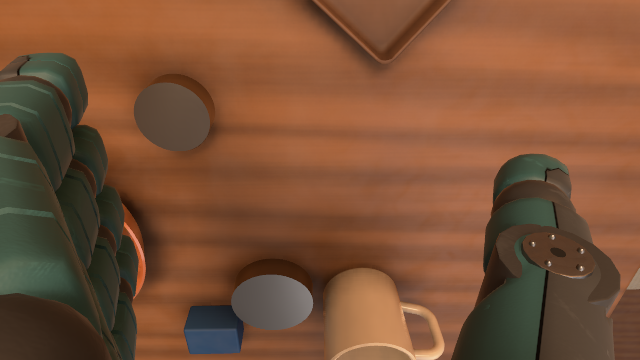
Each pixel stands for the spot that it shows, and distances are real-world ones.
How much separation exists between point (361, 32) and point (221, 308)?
34.3 cm

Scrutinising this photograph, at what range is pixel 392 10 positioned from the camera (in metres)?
0.302

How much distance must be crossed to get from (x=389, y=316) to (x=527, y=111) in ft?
0.754

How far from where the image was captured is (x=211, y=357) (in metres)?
0.529

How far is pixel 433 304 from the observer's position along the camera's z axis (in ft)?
1.596

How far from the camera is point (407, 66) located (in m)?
0.329

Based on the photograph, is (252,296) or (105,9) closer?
(105,9)

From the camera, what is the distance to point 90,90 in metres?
0.331

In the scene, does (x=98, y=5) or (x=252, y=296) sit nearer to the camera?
(x=98, y=5)

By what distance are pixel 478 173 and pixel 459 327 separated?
23.3cm

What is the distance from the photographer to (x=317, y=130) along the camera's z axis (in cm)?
35.7

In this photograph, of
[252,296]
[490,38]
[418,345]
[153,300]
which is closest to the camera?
[490,38]

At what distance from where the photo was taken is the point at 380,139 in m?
0.364

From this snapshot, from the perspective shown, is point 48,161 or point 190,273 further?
point 190,273

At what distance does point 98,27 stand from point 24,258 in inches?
12.27

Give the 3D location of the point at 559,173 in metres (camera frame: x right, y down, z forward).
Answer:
(0.094, -0.003, 0.158)

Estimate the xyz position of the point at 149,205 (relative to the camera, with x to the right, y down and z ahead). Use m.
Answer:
(-0.169, 0.025, 0.395)

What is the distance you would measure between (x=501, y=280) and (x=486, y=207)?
0.321 meters

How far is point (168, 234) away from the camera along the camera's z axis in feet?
1.364

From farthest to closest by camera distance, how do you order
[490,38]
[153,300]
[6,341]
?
1. [153,300]
2. [490,38]
3. [6,341]

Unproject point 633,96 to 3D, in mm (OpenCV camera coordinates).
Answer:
(274, -73, 349)

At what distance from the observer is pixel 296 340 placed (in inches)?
20.30

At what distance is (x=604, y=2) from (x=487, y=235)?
0.912 ft
